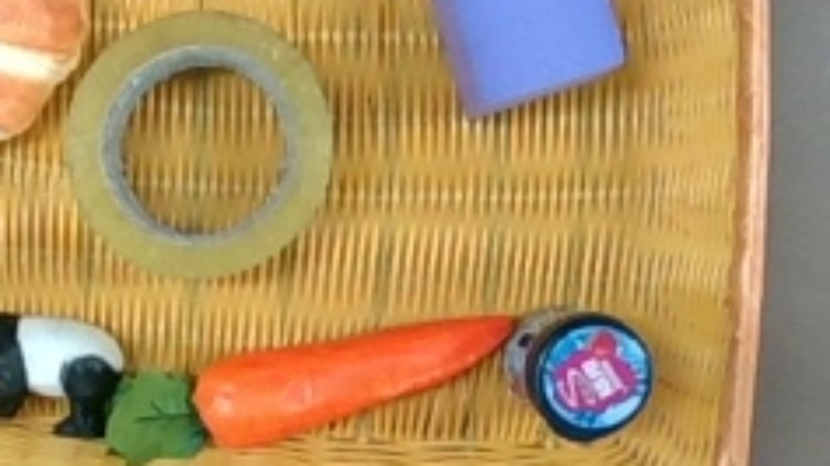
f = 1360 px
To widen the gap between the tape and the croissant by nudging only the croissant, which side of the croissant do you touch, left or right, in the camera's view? right
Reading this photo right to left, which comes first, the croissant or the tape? the tape
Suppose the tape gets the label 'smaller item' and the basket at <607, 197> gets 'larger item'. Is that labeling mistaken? no
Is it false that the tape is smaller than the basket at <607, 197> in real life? no
